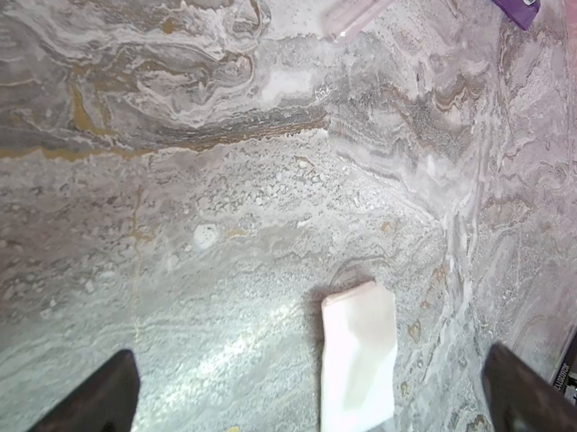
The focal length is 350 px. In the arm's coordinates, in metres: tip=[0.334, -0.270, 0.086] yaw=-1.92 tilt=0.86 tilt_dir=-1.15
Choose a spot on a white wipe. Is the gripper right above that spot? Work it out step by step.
White wipe: pixel (360, 311)
Where the gripper would land: (203, 301)
Gap right in the picture ≈ 0.088 m
Gap up in the picture ≈ -0.019 m
Picture right, in the arm's axes = (cos(yaw), sin(yaw)) = (cos(-1.92), sin(-1.92)) = (-0.342, -0.940)
Picture up, in the arm's axes = (-sin(yaw), cos(yaw)) = (0.940, -0.342)
Move = gap right × picture right + gap up × picture up = 0.088 × (-0.342, -0.940) + (-0.019) × (0.940, -0.342) = (-0.048, -0.076) m
Goal = tip + move = (0.334, -0.270) + (-0.048, -0.076) = (0.286, -0.346) m
Length of the move = √((-0.048)² + (-0.076)²) = 0.090 m
Lined up (within 0.02 m)? 0.090 ≥ 0.02, so no
